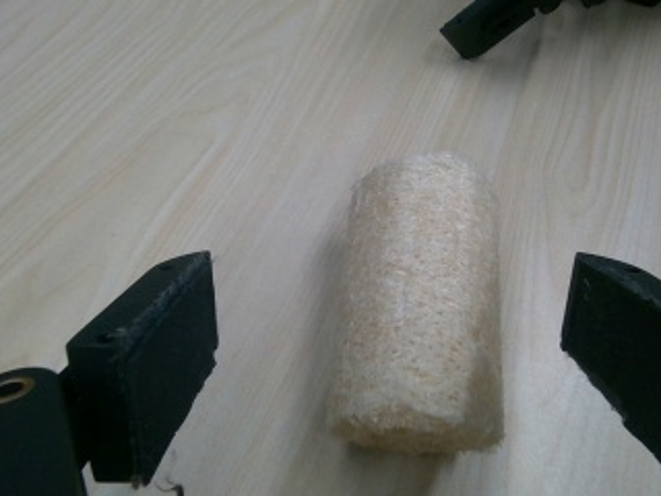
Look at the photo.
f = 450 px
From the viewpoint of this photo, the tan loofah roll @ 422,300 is 113 millimetres away.
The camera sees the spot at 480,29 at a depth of 218 millimetres.
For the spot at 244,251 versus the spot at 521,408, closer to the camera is the spot at 521,408.
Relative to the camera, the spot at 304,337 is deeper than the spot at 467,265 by 39 millimetres.
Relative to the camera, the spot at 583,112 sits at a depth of 214 millimetres.
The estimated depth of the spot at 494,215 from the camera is 139 millimetres.
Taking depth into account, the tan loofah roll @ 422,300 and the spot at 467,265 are 18 millimetres apart.
